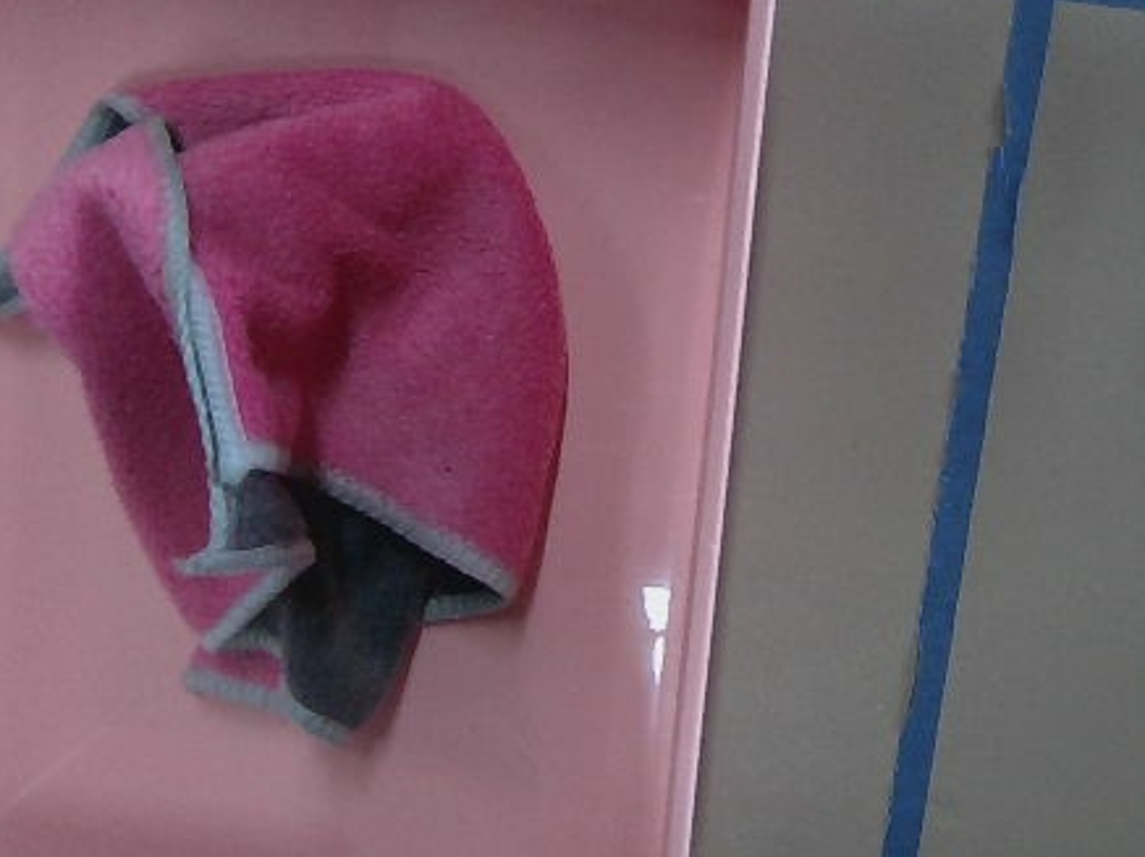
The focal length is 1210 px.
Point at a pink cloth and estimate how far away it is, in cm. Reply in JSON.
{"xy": [289, 271], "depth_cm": 28.2}
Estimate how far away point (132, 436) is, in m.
0.278
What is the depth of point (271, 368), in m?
0.277
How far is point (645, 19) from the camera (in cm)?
32.3
